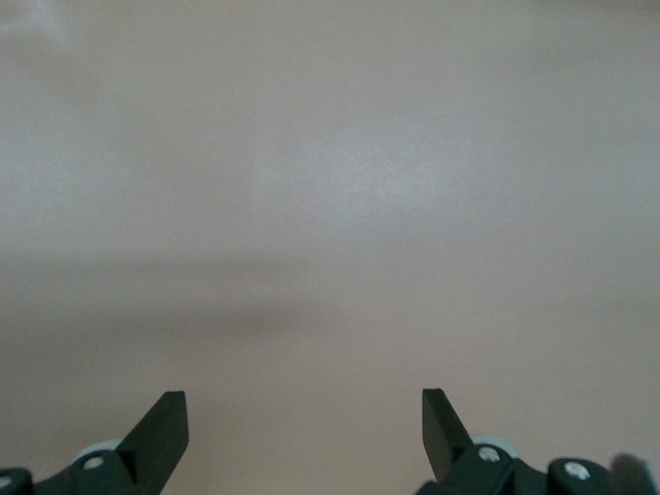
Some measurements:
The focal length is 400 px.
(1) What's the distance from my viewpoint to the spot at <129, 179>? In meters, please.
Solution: I'd estimate 0.603m.
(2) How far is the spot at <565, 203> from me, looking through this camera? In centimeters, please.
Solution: Close to 63.7cm.
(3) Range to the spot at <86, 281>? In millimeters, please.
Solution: Somewhere near 616mm.
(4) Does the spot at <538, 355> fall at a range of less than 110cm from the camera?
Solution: Yes.
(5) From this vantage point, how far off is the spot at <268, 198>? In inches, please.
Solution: Its depth is about 24.2in.
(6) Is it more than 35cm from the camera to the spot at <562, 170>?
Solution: Yes.
